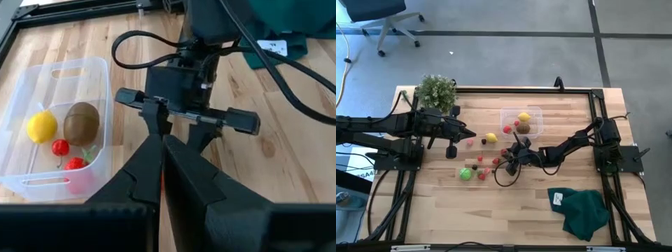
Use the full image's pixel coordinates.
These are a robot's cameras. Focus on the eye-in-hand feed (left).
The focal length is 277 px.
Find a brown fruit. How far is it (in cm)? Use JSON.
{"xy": [81, 123], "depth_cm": 39.9}
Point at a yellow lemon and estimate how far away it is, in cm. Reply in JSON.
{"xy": [42, 126], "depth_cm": 42.3}
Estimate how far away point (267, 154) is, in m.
0.366
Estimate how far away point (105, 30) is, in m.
0.642
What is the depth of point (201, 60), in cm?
30.7
